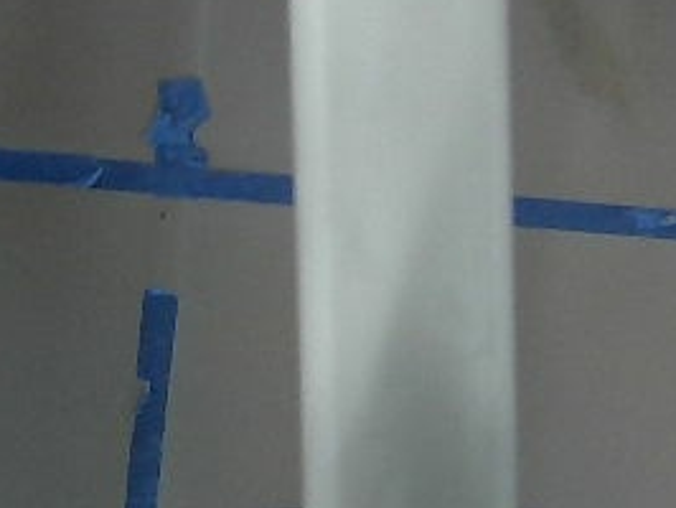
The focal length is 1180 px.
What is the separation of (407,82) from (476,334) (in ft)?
0.094

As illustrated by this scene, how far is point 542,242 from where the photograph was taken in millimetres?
338

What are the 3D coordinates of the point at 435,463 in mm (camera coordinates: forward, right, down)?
(133, 11, 23)

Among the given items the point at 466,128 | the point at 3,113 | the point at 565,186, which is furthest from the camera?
the point at 565,186

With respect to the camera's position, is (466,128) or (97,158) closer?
(466,128)

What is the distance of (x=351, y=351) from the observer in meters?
0.130

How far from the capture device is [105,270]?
33.3 cm

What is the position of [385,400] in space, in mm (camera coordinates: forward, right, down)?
(131, 5, 16)

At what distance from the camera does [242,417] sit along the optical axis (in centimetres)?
36.6

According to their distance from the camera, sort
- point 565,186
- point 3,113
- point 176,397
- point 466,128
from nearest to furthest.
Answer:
point 466,128 → point 3,113 → point 565,186 → point 176,397

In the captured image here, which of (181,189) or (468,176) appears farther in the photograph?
(181,189)

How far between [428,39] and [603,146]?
210mm

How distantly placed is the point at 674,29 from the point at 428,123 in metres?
0.201

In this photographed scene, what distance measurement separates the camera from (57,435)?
365mm

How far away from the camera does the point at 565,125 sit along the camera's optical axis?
0.318m

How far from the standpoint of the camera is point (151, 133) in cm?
31.0

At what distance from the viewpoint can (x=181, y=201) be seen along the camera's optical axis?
0.323 metres

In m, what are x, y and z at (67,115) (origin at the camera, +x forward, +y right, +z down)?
(0.305, -0.071, -0.036)

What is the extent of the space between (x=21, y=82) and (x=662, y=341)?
0.202 meters

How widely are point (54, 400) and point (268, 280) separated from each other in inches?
3.04

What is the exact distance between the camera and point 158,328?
1.134ft

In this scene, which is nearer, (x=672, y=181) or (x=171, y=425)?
(x=672, y=181)

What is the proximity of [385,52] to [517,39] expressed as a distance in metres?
0.188
